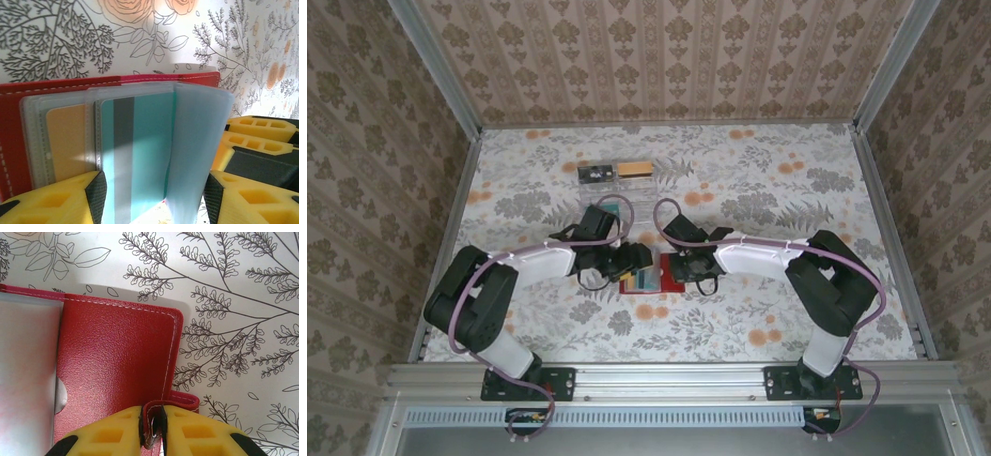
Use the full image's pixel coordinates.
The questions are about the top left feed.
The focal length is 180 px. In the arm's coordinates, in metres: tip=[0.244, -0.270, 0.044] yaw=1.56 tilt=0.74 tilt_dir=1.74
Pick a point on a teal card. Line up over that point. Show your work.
Teal card: at (145, 140)
Spot straight below the gripper: (135, 164)
Gap right in the image ≈ 0.007 m
Gap up in the image ≈ 0.014 m
Image right, in the arm's axes = (cos(yaw), sin(yaw)) = (cos(1.56), sin(1.56)) = (0.011, 1.000)
Image up, in the arm's axes = (-sin(yaw), cos(yaw)) = (-1.000, 0.011)
Move = gap right · image right + gap up · image up = 0.007 · (0.011, 1.000) + 0.014 · (-1.000, 0.011) = (-0.014, 0.007) m
New position = tip + move = (0.244, -0.270) + (-0.014, 0.007) = (0.230, -0.263) m
Distance to move = √((-0.014)² + 0.007²) = 0.016 m
Lined up already (within 0.02 m)? 0.016 < 0.02, so yes
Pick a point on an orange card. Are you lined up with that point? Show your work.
Orange card: at (65, 140)
Spot straight below the gripper: (135, 164)
Gap right in the image ≈ -0.033 m
Gap up in the image ≈ 0.027 m
Image right, in the arm's axes = (cos(yaw), sin(yaw)) = (cos(1.56), sin(1.56)) = (0.011, 1.000)
Image up, in the arm's axes = (-sin(yaw), cos(yaw)) = (-1.000, 0.011)
Move = gap right · image right + gap up · image up = -0.033 · (0.011, 1.000) + 0.027 · (-1.000, 0.011) = (-0.027, -0.033) m
New position = tip + move = (0.244, -0.270) + (-0.027, -0.033) = (0.217, -0.303) m
Distance to move = √((-0.027)² + (-0.033)²) = 0.043 m
Lined up (within 0.02 m)? 0.043 ≥ 0.02, so no
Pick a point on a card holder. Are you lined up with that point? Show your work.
Card holder: at (56, 86)
Spot straight below the gripper: (135, 164)
Gap right in the image ≈ -0.032 m
Gap up in the image ≈ 0.049 m
Image right, in the arm's axes = (cos(yaw), sin(yaw)) = (cos(1.56), sin(1.56)) = (0.011, 1.000)
Image up, in the arm's axes = (-sin(yaw), cos(yaw)) = (-1.000, 0.011)
Move = gap right · image right + gap up · image up = -0.032 · (0.011, 1.000) + 0.049 · (-1.000, 0.011) = (-0.049, -0.031) m
New position = tip + move = (0.244, -0.270) + (-0.049, -0.031) = (0.195, -0.301) m
Distance to move = √((-0.049)² + (-0.031)²) = 0.058 m
Lined up (within 0.02 m)? 0.058 ≥ 0.02, so no
